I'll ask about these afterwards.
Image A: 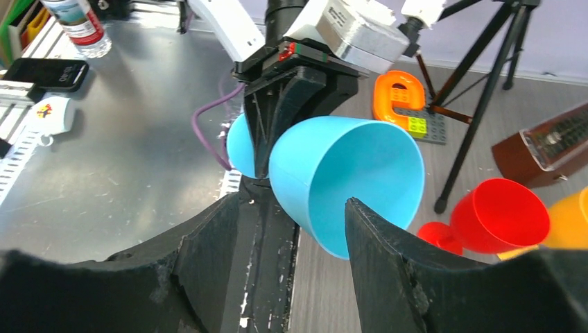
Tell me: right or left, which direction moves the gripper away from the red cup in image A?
Left.
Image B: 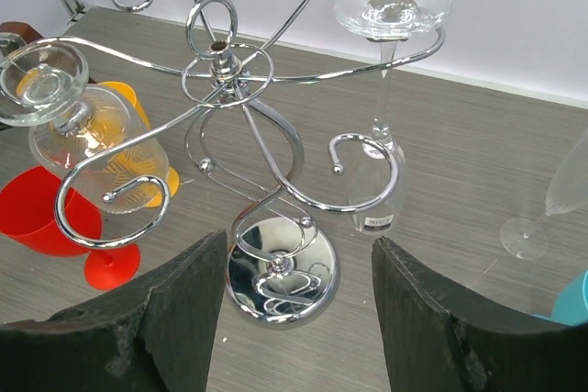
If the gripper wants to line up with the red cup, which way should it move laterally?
Left.
